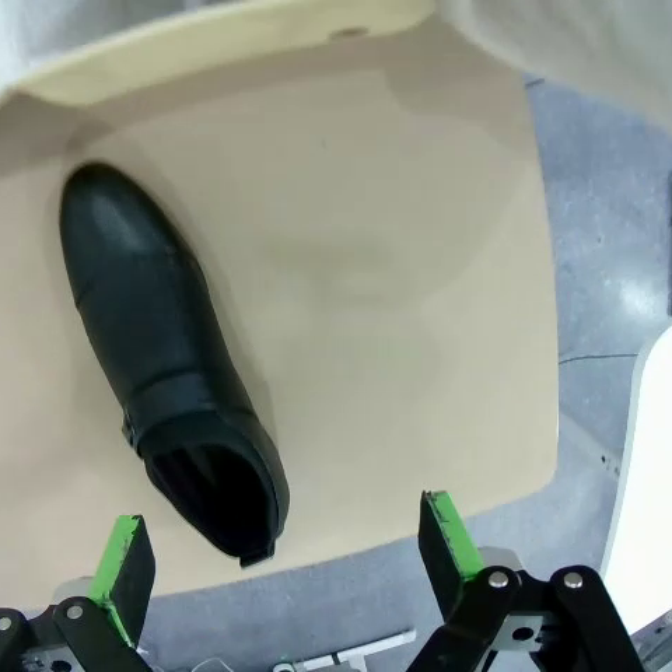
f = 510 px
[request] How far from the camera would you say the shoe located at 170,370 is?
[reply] I'd say 0.273 meters.
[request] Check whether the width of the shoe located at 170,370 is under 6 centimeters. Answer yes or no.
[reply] no
